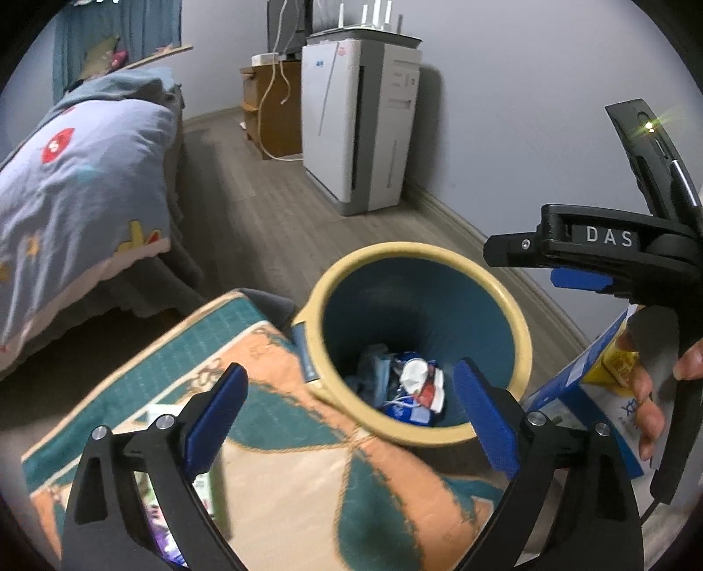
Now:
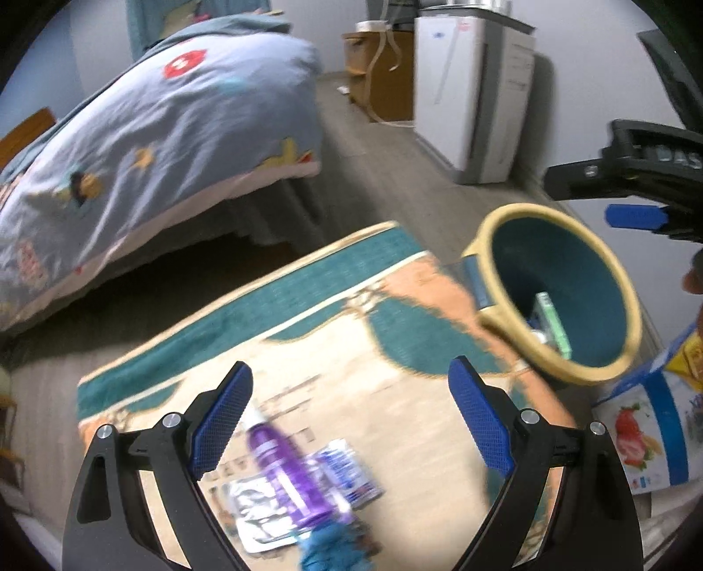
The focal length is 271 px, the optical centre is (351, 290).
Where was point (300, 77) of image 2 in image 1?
[144, 153]
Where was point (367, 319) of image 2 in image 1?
hidden
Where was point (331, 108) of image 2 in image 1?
[229, 147]
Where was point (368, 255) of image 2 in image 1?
[208, 333]
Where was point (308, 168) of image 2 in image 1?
[158, 246]
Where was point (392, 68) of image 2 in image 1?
[282, 101]
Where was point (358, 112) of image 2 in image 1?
[254, 149]
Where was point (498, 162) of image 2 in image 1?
[386, 186]
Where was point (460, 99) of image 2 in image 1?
[339, 129]
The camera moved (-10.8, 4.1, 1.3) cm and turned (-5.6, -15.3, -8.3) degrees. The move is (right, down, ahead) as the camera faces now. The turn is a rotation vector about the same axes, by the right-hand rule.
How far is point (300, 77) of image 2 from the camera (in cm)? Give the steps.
In image 1: (144, 153)
Lens distortion: too large to triangulate
Depth by eye ≈ 27.3 cm
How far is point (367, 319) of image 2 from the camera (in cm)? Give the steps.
In image 1: hidden, so can't triangulate
Depth by eye ≈ 26.0 cm
